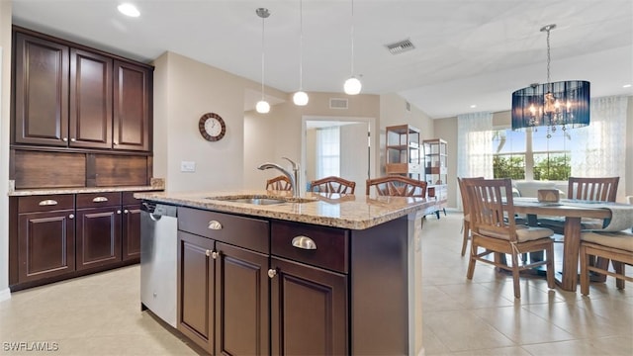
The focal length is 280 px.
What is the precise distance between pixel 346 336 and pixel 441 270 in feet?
7.65

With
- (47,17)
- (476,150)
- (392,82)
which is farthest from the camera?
(476,150)

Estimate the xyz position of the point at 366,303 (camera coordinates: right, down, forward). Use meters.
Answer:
(0.19, 0.48, 1.05)

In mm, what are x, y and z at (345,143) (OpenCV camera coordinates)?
(561, -656, 5332)

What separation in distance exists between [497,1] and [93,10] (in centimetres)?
351

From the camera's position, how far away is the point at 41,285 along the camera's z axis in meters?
2.53

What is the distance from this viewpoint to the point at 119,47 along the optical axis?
10.3ft

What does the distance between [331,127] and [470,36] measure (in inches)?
125

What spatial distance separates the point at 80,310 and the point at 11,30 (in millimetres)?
2440

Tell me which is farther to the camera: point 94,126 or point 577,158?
point 577,158

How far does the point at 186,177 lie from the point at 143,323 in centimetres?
188

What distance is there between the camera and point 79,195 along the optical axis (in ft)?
8.86

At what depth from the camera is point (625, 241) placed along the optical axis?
2.10 meters

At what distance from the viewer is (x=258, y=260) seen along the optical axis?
122 cm

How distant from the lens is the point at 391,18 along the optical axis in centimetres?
260

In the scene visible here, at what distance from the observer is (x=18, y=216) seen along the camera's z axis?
93.1 inches

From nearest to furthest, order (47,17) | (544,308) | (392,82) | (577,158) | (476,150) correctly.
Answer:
(544,308) < (47,17) < (392,82) < (577,158) < (476,150)

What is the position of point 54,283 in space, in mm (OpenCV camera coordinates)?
(-2455, 989, 2604)

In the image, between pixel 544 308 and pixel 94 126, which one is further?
pixel 94 126

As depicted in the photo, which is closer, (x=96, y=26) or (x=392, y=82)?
(x=96, y=26)

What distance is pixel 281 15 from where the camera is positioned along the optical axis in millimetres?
2537

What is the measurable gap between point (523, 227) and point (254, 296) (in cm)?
264

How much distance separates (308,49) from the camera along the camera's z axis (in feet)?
10.7
